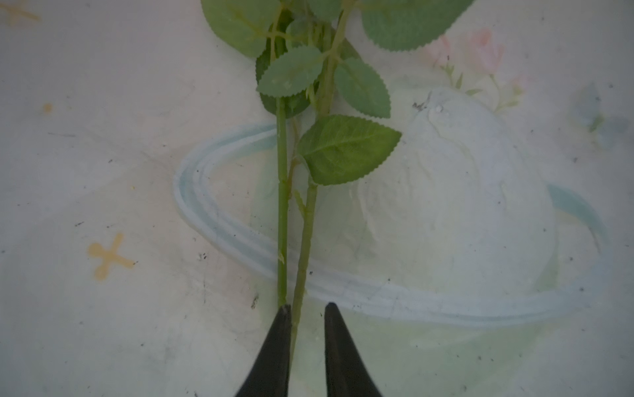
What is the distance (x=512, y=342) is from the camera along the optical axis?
136 mm

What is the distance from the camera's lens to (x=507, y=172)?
0.477ft

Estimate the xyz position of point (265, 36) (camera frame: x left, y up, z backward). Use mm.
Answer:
(23, 75, -117)

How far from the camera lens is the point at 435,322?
0.132 metres

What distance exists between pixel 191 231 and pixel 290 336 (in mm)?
77

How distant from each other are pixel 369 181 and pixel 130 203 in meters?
0.135

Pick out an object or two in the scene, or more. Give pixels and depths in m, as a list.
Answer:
- leaves [411,24]: 0.090 m

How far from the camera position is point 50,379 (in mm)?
110

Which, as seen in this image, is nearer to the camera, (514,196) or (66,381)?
(66,381)

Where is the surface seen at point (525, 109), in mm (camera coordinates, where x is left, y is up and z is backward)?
(-147, 52, -151)

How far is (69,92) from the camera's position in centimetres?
12.2

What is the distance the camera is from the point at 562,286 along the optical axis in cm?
14.3

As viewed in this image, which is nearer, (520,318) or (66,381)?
(66,381)

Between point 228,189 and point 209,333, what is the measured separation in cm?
7.3

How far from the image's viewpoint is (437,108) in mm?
144

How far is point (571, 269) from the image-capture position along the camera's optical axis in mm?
144

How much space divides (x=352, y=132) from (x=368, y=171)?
20 millimetres

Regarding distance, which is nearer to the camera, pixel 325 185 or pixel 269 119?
pixel 325 185
